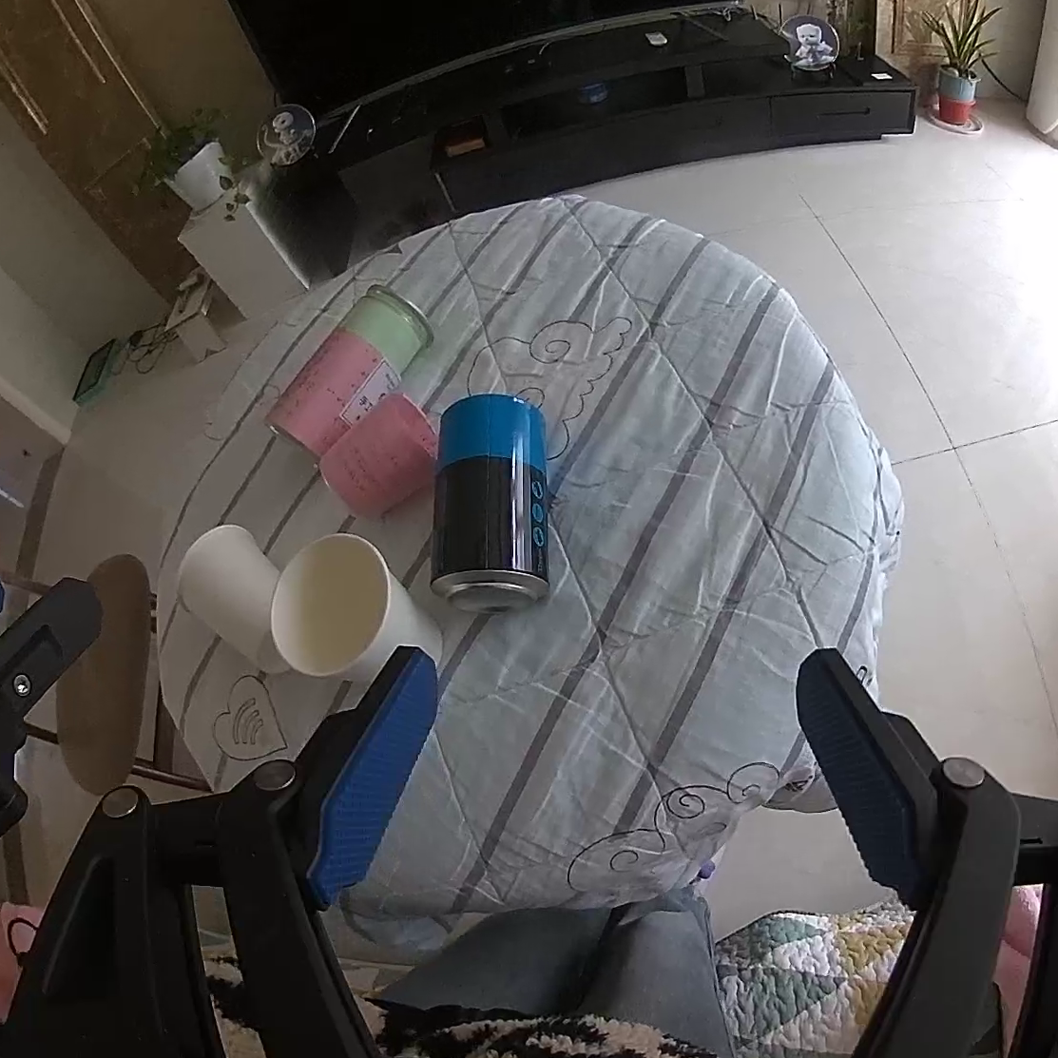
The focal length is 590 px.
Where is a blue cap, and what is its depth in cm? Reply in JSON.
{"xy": [506, 428], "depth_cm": 31.9}
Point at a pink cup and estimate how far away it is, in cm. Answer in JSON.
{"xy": [378, 462], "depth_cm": 33.8}
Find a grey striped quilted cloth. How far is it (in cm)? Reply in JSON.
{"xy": [611, 724], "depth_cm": 29.0}
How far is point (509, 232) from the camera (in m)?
0.479
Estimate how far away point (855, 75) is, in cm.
137.7
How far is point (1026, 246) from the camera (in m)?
1.265
